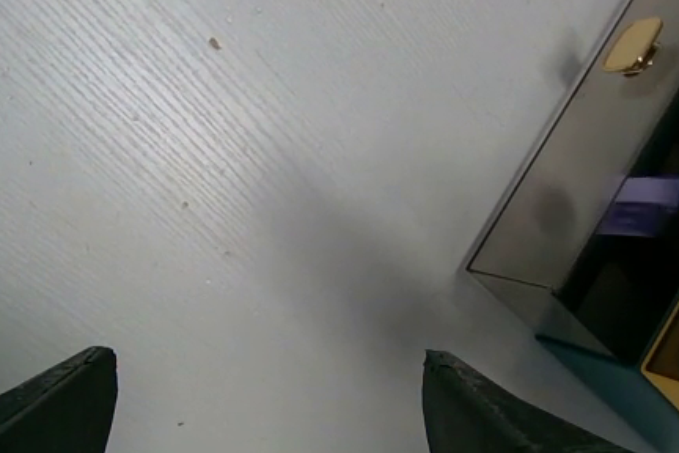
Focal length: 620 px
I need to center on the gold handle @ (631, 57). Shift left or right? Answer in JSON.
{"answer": "right"}

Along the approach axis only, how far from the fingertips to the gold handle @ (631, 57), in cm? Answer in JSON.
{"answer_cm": 25.4}

